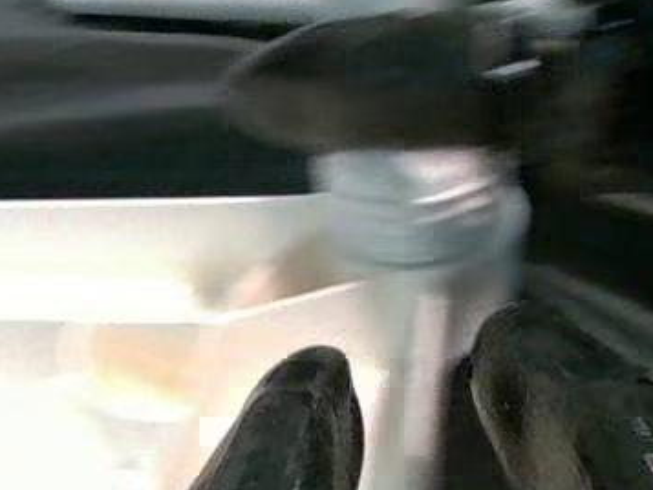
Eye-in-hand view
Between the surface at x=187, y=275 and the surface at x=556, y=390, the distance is 15.1 centimetres.
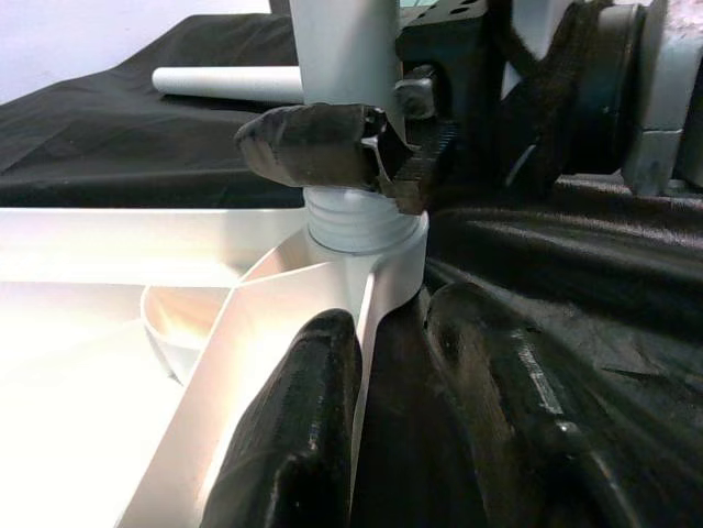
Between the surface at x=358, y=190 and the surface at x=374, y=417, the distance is 8.3 centimetres.
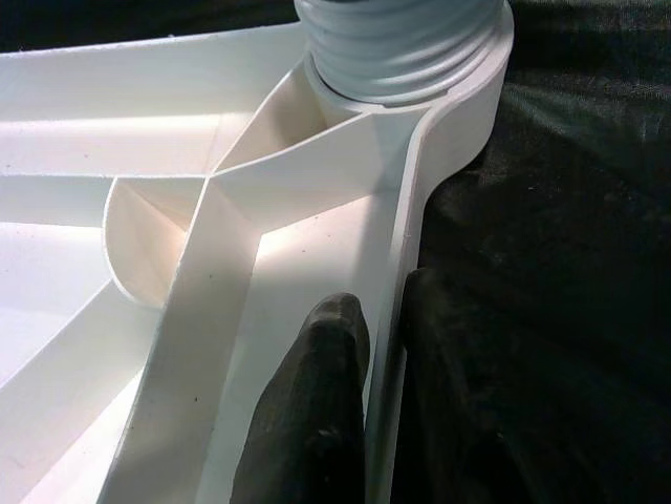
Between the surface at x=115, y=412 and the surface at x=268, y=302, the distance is 6.1 centimetres.
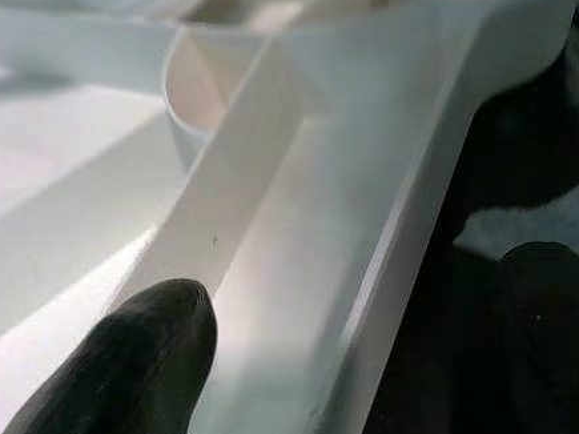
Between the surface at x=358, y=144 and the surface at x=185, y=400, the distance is 9.3 centimetres.
